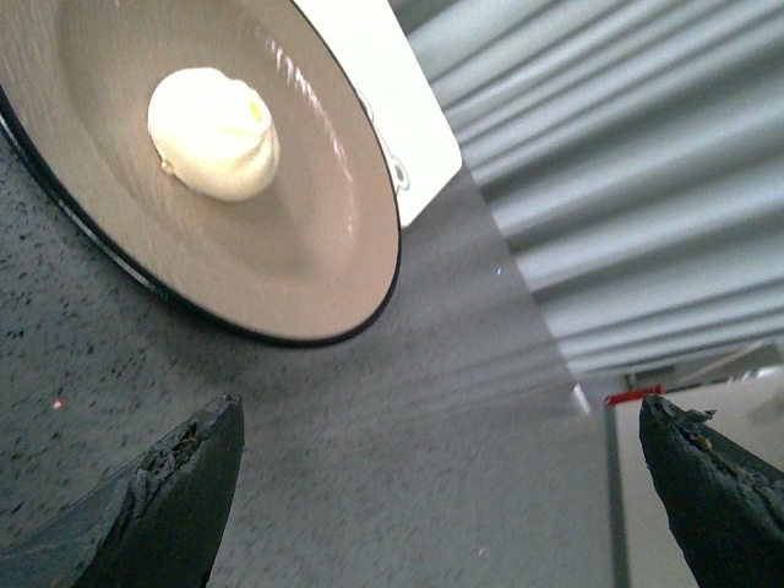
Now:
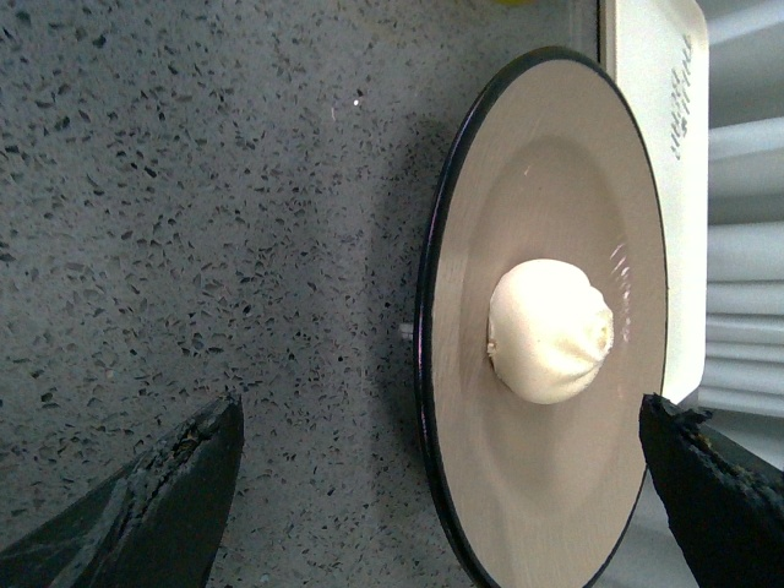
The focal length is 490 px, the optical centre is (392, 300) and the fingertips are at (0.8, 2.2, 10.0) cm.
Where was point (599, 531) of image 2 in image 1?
[372, 281]
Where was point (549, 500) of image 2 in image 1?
[313, 274]
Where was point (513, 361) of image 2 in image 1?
[192, 168]
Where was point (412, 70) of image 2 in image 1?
out of view
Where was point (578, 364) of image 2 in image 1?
[249, 142]
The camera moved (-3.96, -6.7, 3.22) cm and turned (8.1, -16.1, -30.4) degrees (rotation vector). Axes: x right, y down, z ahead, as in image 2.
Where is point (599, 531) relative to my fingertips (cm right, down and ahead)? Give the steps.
Match in image 1: (372, 281)
Lens distortion: small
With the camera's turn undone = (372, 281) rotated by (-8.1, 16.1, 30.4) degrees = (500, 377)
Shift in y = 377 − 531 = -154 px
Pixels from centre = 377 − 300 = 77 px
Depth = (focal length × move down − pixels from centre × move ahead) ÷ shift = (490 × (-6.7) − 77 × 3.22) ÷ (-154) = (-3283 − 247.94) ÷ (-154) = -3530.94 ÷ (-154) = 22.9 cm
Right of the camera ≈ 9.8 cm
Down from the camera ≈ 10.9 cm
Offset = (right, down, depth) − fingertips = (9.8, 10.9, 22.9) − (0.8, 2.2, 10.0) = (9.0, 8.7, 12.9) cm
Between the fingers? no
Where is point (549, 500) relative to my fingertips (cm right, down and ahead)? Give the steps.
Match in image 1: (313, 274)
Lens distortion: small
With the camera's turn undone = (313, 274) rotated by (-8.1, 16.1, 30.4) degrees = (451, 340)
Shift in y = 340 − 500 = -160 px
Pixels from centre = 340 − 300 = 40 px
Depth = (focal length × move down − pixels from centre × move ahead) ÷ shift = (490 × (-6.7) − 40 × 3.22) ÷ (-160) = (-3283 − 128.8) ÷ (-160) = -3411.8 ÷ (-160) = 21.3 cm
Right of the camera = (x − centre x) × depth ÷ focal length = (549 − 392) × 21.3 ÷ 490 = 6.8 cm
Down from the camera = (y − centre y) × depth ÷ focal length = (500 − 300) × 21.3 ÷ 490 = 8.7 cm
Offset = (right, down, depth) − fingertips = (6.8, 8.7, 21.3) − (0.8, 2.2, 10.0) = (6.0, 6.5, 11.3) cm
Between the fingers? no
